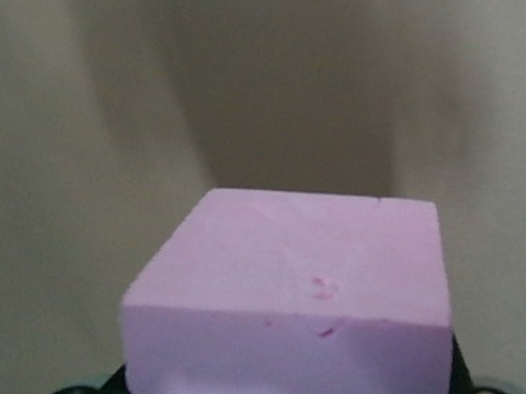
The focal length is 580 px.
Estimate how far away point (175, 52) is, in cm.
22.2
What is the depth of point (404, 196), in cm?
21.2
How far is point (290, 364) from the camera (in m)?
0.111
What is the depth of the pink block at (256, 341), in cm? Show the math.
Physical size: about 6.3 cm
Endpoints: (124, 341), (450, 341)
Size in pixels = 450 - 124 = 326 px
Distance from the camera = focal length * physical size / size in pixels = 580 * 6.3 / 326 = 11.2 cm
